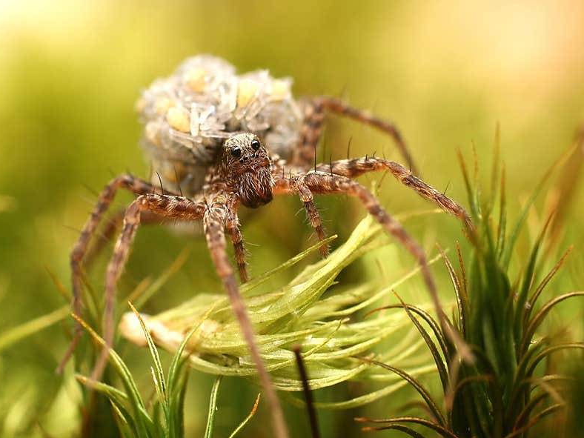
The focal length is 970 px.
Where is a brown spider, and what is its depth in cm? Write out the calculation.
Location: (244, 187)
Opposite edges: (81, 234), (402, 142)
Size in pixels = √((402 − 81)² + (234 − 142)²) = 334 px
Actual size ≈ 1.6 cm
Distance = focal length × actual size ÷ size in pixels = 970 × 1.6 ÷ 334 = 4.6 cm
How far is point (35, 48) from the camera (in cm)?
6.2
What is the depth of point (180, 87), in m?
0.049
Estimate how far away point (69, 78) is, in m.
0.061
